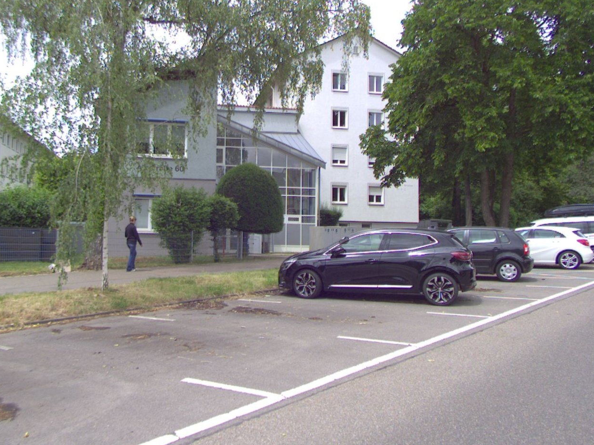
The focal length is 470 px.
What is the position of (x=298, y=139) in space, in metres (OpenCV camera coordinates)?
(0.03, -5.18, 31.09)

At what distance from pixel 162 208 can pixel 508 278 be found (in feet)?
35.4

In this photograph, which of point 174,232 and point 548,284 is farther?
point 174,232

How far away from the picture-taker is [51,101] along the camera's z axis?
8272mm

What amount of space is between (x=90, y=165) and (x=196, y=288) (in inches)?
132

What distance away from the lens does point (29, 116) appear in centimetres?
786

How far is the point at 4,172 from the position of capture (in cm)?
824

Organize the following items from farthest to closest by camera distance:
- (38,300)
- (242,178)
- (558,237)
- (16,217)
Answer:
1. (242,178)
2. (558,237)
3. (16,217)
4. (38,300)

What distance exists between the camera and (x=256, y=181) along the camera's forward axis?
64.1ft

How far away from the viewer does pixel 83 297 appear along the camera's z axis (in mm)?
8213

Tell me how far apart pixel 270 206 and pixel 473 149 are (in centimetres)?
929

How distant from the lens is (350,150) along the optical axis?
34767 mm

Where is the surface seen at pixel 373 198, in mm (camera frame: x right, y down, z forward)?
(5787, -1758, 37950)

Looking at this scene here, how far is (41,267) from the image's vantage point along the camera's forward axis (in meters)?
14.2

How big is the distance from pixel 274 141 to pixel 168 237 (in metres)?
12.1

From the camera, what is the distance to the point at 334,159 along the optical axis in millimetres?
38396

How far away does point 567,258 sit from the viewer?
17.4m

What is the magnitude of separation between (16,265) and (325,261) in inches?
414

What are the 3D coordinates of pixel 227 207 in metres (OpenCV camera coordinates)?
(-2.65, -0.55, 17.71)

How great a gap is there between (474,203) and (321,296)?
100 feet

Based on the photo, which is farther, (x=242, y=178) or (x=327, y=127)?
(x=327, y=127)

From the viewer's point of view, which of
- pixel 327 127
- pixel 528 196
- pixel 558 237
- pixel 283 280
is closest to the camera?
pixel 283 280

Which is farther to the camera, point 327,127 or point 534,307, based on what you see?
point 327,127
